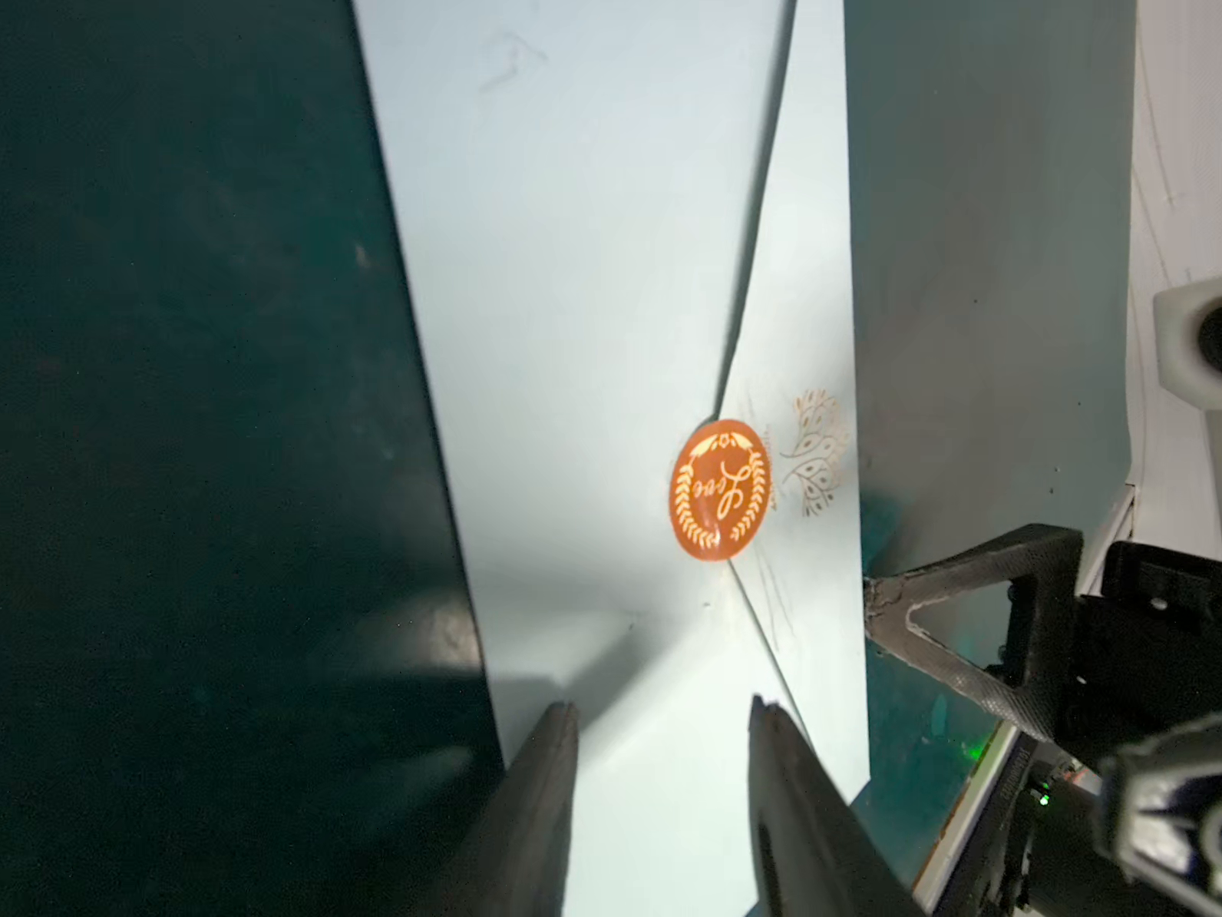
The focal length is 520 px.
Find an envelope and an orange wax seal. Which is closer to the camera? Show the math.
Envelope: at (625, 227), depth ≈ 9.3 cm
Orange wax seal: at (723, 467), depth ≈ 11.5 cm
Comparison: 9.3 < 11.5
Closer to the camera: envelope
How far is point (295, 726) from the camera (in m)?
0.07
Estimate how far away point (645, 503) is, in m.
0.10
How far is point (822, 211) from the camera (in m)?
0.13
